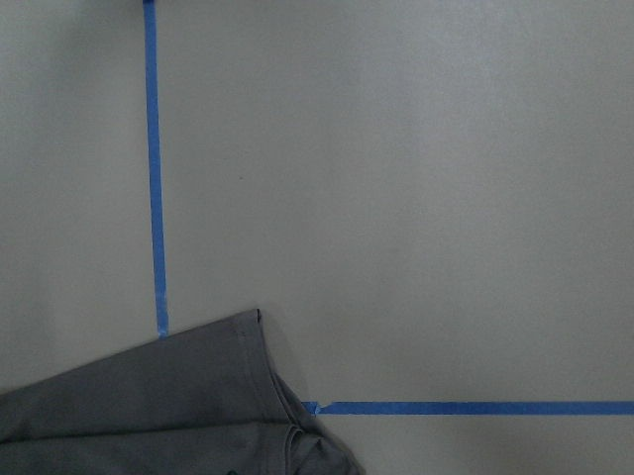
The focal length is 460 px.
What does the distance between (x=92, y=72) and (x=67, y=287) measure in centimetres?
18.6

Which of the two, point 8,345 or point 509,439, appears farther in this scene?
point 8,345

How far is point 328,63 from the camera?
0.366 m

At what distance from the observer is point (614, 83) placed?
0.337 m

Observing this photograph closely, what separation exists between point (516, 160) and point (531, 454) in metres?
0.220

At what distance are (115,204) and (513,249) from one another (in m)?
0.324

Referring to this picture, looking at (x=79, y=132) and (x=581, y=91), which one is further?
(x=79, y=132)

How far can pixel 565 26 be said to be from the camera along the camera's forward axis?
0.343 m

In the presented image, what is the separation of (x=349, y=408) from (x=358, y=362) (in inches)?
1.43

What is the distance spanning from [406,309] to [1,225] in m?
0.357

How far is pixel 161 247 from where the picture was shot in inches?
15.02

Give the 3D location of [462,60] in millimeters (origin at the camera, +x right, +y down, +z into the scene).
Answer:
(111, -135, 352)

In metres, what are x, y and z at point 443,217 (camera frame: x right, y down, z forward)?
(0.096, -0.014, 0.352)

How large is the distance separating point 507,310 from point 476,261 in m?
0.042

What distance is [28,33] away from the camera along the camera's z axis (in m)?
0.402

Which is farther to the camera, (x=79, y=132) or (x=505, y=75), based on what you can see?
(x=79, y=132)

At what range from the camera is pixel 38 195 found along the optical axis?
39.8 centimetres

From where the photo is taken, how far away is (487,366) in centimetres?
34.5

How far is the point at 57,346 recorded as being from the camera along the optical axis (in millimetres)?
392

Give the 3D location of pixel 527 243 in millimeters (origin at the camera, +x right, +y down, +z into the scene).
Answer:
(157, 6, 343)

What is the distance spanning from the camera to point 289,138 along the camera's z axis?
0.369 meters
